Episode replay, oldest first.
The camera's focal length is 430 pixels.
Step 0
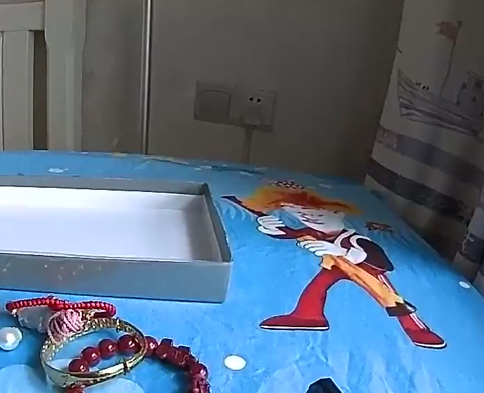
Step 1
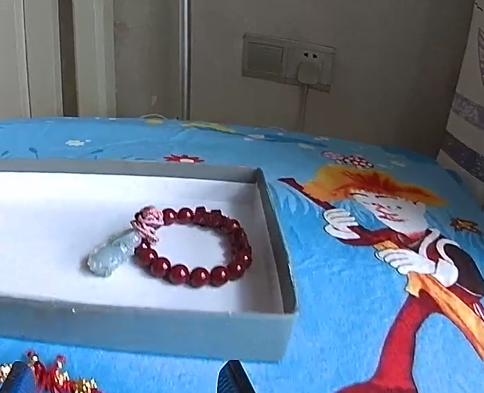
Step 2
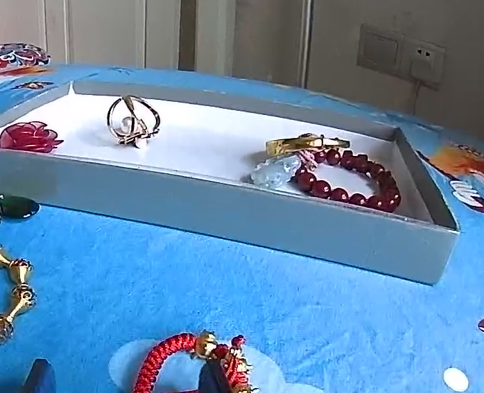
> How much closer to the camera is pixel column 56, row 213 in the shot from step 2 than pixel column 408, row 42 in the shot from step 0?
0.440 meters.
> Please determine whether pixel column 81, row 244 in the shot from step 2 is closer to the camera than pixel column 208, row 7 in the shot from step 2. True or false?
True.
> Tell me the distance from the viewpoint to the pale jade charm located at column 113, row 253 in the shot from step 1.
Approx. 0.241 meters.
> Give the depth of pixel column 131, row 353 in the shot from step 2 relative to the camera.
Approx. 0.142 meters.
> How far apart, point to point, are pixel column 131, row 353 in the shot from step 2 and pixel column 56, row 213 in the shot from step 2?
Approx. 0.109 meters.
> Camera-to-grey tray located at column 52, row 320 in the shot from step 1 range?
Approx. 0.181 meters.
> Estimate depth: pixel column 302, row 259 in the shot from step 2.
Approx. 0.211 meters.
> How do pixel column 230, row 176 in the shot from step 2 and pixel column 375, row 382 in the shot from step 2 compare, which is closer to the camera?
Pixel column 375, row 382 in the shot from step 2.
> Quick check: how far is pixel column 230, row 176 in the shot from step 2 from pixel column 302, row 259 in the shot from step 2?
Approx. 0.089 meters.
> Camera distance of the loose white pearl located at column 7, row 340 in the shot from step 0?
Approx. 0.206 meters.
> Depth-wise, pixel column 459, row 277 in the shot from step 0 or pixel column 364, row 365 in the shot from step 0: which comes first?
Pixel column 364, row 365 in the shot from step 0.
